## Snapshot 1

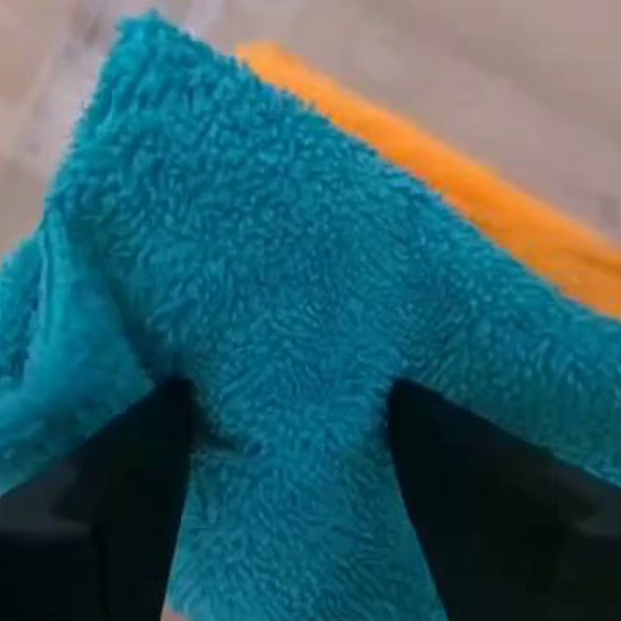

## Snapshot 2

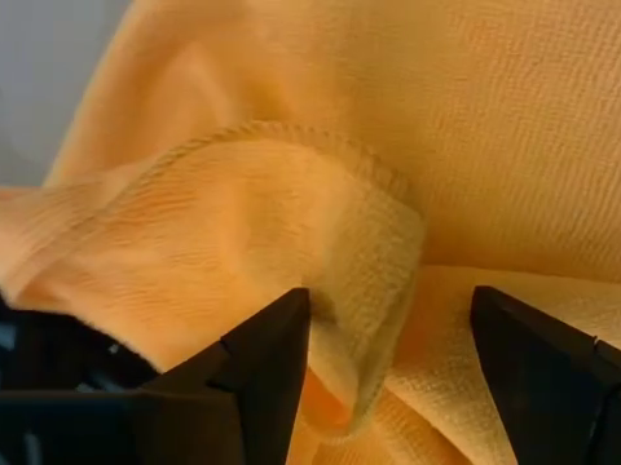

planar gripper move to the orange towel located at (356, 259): 8 mm to the left; 15 mm up
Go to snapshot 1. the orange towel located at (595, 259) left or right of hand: Right
